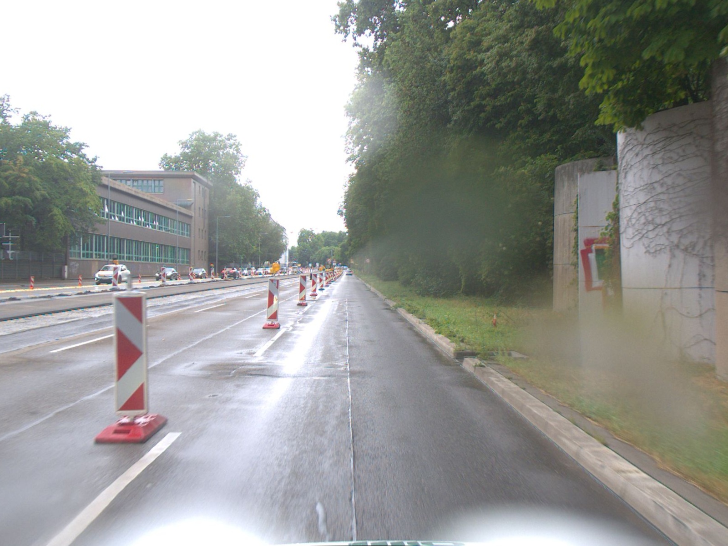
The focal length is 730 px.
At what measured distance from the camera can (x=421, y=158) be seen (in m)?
34.9

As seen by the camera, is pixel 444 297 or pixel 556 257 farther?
pixel 444 297

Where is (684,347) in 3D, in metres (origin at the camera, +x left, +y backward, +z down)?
(-5.59, -12.79, 1.24)

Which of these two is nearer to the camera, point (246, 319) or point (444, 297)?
point (246, 319)

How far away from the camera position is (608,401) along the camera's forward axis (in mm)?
7589

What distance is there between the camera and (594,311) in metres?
21.1

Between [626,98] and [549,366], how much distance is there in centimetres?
480

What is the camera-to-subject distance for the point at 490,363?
11.3 metres

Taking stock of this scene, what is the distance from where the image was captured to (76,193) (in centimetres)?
6185

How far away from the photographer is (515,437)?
6.89m

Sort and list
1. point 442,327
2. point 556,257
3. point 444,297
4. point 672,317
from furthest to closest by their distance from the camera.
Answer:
point 444,297 > point 556,257 > point 442,327 > point 672,317

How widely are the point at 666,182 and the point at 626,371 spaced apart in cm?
417

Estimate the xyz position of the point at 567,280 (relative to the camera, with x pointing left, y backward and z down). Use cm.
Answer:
(-633, -2278, 21)

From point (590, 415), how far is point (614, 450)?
146 centimetres

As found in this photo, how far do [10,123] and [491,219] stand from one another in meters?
48.5

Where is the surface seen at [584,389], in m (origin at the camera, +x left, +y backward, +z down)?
(-2.65, -8.80, 1.33)

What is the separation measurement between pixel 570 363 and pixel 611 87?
17.3 feet

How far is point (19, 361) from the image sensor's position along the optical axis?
37.3 ft

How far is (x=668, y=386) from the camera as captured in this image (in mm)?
8812

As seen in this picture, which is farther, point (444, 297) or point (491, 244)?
point (444, 297)

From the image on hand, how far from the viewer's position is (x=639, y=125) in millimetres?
13167

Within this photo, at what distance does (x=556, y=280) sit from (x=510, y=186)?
11.6 ft

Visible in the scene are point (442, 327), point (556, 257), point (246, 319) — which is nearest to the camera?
point (442, 327)
